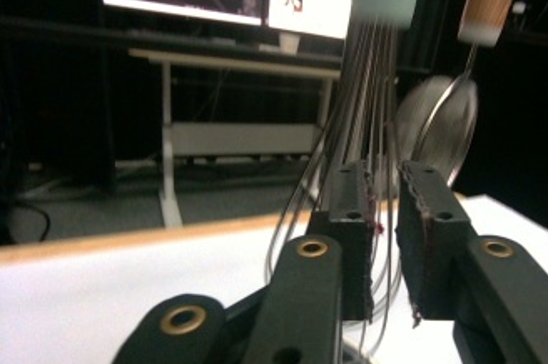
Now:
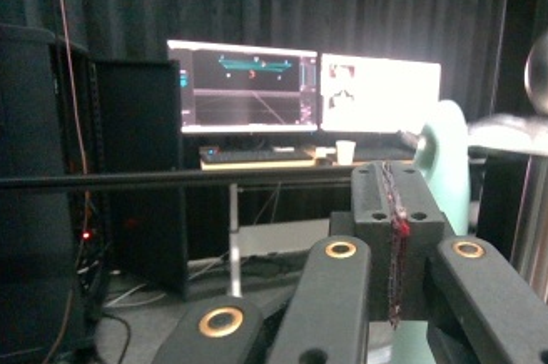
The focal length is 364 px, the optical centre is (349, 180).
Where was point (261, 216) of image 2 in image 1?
[199, 116]
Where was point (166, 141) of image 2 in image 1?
[84, 10]
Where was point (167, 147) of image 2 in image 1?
[87, 18]
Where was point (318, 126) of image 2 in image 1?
[263, 20]
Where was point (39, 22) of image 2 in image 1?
out of view
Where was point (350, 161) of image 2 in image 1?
[293, 54]
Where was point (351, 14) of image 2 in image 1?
out of view
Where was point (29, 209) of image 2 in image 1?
out of view
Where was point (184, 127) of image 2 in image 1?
out of view
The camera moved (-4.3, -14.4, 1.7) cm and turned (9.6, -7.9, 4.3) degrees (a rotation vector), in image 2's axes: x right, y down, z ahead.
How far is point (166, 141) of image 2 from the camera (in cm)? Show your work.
Match in image 1: (84, 10)
Lens distortion: small
Without the rotation = (84, 10) rotated by (-9.6, 7.9, -4.3) degrees = (158, 105)
Parallax in y = 105 - 141 = -36 px
Pixels from centre = 105 - 180 = -75 px
Depth = (focal length * move down - pixels from centre * move ahead) / parallax = (364 * (-14.4) - (-75) * 1.7) / (-36) = (-5241.6 - (-127.5)) / (-36) = -5114.1 / (-36) = 142.1 cm
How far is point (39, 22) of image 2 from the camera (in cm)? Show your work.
Match in image 1: out of view, so can't triangulate
Estimated depth: about 135.1 cm
